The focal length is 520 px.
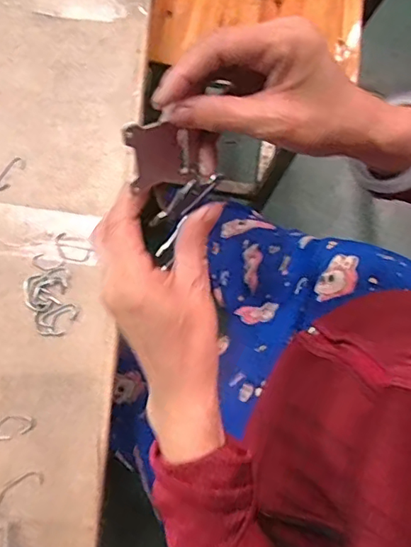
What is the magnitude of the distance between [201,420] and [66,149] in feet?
0.912

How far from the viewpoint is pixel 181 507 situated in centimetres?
31.6

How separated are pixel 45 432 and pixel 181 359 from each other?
7.17 inches

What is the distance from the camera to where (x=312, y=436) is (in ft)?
1.350

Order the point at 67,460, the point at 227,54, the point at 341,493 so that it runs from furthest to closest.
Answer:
the point at 67,460, the point at 341,493, the point at 227,54

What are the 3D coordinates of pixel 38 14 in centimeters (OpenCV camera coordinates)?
(-17.1, -26.6, 48.0)

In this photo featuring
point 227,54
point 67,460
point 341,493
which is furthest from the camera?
point 67,460

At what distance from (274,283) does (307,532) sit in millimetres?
315

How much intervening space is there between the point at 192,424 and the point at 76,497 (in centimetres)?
16.8

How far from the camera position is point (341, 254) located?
575mm

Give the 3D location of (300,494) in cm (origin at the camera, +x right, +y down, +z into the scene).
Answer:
(6.3, 15.2, 40.2)

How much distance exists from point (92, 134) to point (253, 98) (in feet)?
0.800

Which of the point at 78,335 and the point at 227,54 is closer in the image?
the point at 227,54

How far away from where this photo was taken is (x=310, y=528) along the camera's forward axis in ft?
1.280

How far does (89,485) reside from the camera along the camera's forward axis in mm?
430

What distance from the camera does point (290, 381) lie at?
0.462 meters

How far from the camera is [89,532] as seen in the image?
0.425 meters

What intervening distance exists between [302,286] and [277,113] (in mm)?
347

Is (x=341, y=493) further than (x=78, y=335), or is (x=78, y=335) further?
(x=78, y=335)

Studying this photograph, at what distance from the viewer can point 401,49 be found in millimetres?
1544

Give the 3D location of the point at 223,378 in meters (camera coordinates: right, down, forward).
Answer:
(0.015, 0.106, 0.570)

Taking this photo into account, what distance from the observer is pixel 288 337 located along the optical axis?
1.796ft
